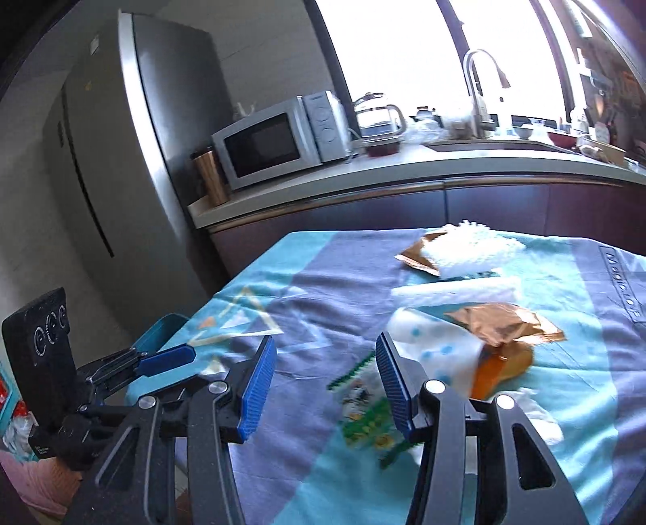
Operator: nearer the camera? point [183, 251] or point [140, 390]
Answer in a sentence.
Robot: Weighing point [183, 251] against point [140, 390] for camera distance, the nearer is point [140, 390].
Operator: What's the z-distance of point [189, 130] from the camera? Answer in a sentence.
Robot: Seen from the camera, point [189, 130] lies at a depth of 0.716 m.
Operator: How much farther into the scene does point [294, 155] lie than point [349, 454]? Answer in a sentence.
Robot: Taking point [349, 454] as the reference, point [294, 155] is farther away by 0.594 m.
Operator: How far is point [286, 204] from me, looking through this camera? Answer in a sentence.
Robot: The camera sees point [286, 204] at a depth of 0.672 m.
